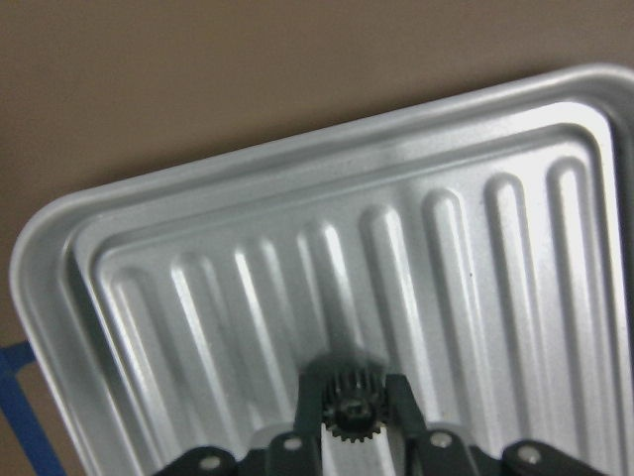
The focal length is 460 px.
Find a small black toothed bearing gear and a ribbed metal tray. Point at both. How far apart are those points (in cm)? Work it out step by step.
Small black toothed bearing gear: at (355, 412), depth: about 14.4 cm
Ribbed metal tray: at (437, 240), depth: about 14.7 cm
Offset in the image plane: about 6.0 cm
Depth offset = 14.7 - 14.4 = 0.3 cm
Total distance = sqrt(offset in the image plane^2 + depth offset^2) = sqrt(6.0^2 + 0.3^2) = 6.0 cm
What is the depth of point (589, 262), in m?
0.15
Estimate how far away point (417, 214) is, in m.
0.14
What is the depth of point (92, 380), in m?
0.15
